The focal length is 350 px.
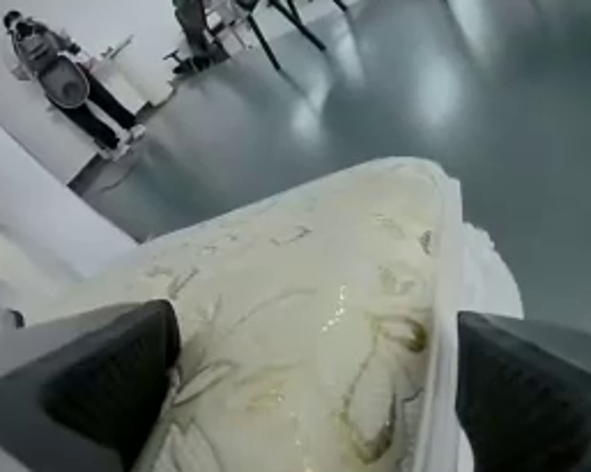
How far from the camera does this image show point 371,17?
1421mm

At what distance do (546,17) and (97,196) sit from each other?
2804 millimetres

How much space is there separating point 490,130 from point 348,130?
436 mm

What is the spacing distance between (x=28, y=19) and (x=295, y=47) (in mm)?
2419

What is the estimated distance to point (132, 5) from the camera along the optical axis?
3.047 metres

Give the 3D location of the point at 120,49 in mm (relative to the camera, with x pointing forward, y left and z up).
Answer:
(2880, 1764, 1735)

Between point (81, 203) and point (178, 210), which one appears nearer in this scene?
point (81, 203)

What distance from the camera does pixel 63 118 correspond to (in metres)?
2.765

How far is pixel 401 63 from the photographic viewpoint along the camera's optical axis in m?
1.024

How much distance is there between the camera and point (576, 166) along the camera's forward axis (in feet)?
1.616

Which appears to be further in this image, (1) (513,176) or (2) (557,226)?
(1) (513,176)

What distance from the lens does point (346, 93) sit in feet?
3.698

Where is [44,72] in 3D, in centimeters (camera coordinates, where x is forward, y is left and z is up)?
(225.3, 205.6, 119.0)

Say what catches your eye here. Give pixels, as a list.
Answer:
- cushion (277, 468)

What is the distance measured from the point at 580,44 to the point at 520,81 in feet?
0.610

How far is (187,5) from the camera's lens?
9.748 ft

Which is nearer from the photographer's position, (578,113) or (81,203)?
(578,113)

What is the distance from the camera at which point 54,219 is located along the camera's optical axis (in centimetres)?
91.3
